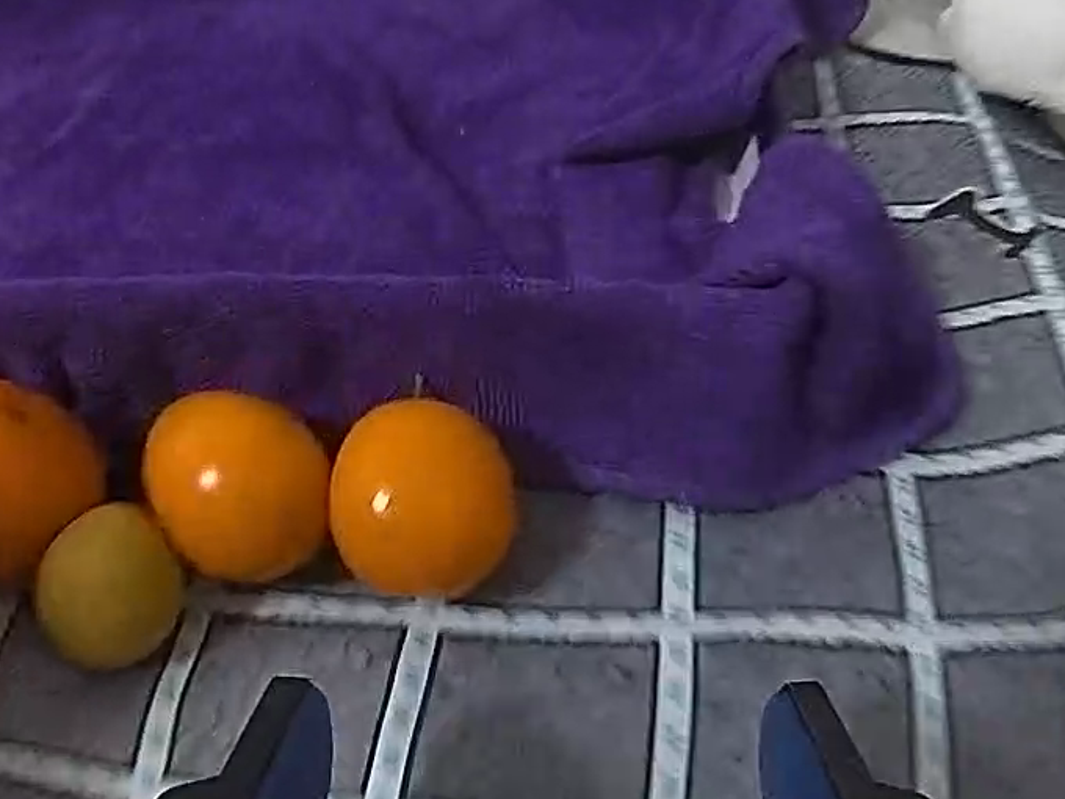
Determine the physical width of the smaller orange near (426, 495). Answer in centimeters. 3 centimeters
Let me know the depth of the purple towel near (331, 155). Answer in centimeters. 24 centimeters
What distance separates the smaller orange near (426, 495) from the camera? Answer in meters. 0.15 meters
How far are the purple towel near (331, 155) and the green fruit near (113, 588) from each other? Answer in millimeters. 136 millimeters
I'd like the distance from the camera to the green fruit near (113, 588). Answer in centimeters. 15 centimeters
